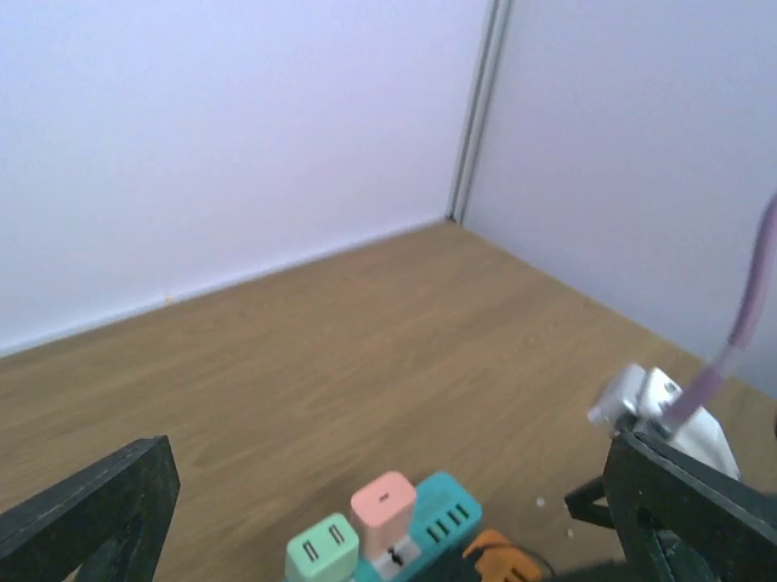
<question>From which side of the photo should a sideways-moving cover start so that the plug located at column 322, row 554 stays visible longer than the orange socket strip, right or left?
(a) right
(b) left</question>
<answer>(a) right</answer>
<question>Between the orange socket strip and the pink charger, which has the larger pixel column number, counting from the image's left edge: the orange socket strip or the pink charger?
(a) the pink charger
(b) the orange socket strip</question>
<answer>(b) the orange socket strip</answer>
